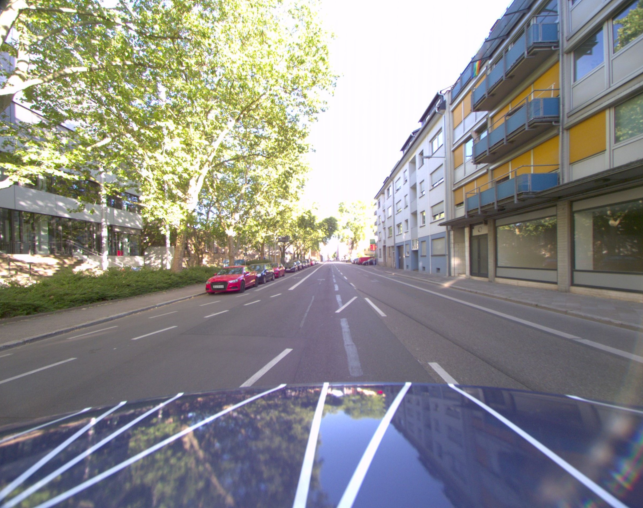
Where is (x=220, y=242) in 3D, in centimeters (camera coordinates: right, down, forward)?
(-2214, -256, 5389)

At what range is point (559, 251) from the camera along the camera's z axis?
8.96 meters

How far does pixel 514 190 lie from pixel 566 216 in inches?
74.3

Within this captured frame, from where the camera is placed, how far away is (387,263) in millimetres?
37137

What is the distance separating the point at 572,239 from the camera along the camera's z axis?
337 inches

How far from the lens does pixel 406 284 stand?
603 inches

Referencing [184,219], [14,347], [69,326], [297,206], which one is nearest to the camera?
[14,347]

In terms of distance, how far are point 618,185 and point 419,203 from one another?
16.6 metres

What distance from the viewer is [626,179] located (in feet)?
20.9

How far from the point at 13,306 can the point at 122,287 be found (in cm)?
375

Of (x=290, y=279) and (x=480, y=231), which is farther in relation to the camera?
(x=290, y=279)

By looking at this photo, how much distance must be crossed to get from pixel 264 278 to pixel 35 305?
422 inches

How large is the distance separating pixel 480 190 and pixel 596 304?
6.31m

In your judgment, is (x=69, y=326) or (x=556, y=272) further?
(x=556, y=272)

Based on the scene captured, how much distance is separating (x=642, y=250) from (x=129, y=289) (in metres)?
25.5

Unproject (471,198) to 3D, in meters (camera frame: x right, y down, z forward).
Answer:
(7.65, -2.79, 12.27)

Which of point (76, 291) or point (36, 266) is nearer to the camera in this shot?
point (76, 291)

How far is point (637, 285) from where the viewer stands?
6702 millimetres

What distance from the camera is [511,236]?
12559mm

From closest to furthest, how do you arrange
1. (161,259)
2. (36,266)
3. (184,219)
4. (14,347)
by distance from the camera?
(14,347) → (184,219) → (36,266) → (161,259)

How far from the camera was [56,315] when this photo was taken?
7.79m

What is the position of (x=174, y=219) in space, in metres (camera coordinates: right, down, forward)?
(-8.10, -1.90, 13.71)

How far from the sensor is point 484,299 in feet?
31.3
